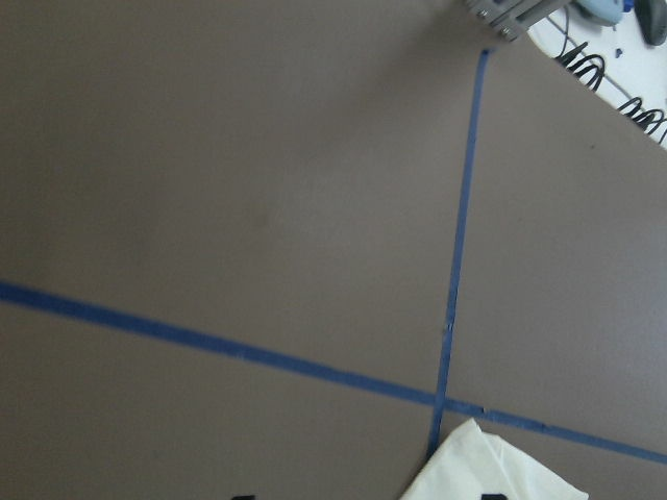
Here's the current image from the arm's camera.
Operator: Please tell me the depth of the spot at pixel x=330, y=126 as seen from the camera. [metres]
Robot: The camera is 0.360 metres from the spot at pixel x=330, y=126.
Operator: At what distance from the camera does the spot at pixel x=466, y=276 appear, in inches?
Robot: I'd say 16.1 inches.
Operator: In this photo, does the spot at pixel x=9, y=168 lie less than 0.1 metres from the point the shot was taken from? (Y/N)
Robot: N
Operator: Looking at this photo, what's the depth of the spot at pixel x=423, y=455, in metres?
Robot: Somewhere near 0.354 metres.
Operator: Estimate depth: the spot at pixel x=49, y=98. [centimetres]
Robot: It's 26.4 centimetres away.
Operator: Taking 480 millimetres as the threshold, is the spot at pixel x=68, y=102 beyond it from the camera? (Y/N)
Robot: N
